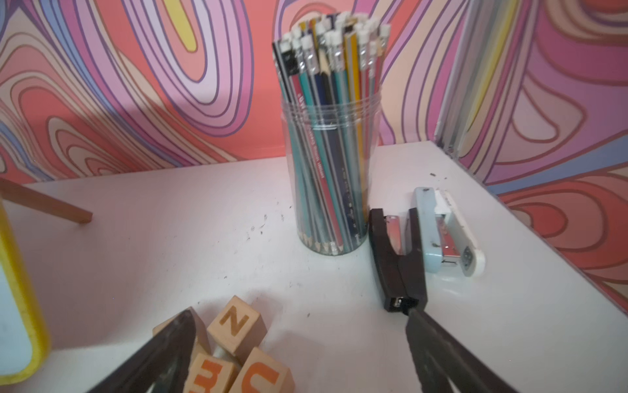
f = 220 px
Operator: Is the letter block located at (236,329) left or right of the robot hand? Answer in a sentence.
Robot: In this image, the letter block located at (236,329) sits on the gripper's left.
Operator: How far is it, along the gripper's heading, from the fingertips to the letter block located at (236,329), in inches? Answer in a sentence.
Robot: Moving straight along its axis, the tool tip reaches the level of the letter block located at (236,329) after 1.7 in.
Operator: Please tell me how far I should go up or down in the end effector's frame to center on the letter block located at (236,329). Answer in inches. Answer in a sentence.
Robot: The gripper's vertical error to the letter block located at (236,329), expressed in its own frame, is 2.7 in down.
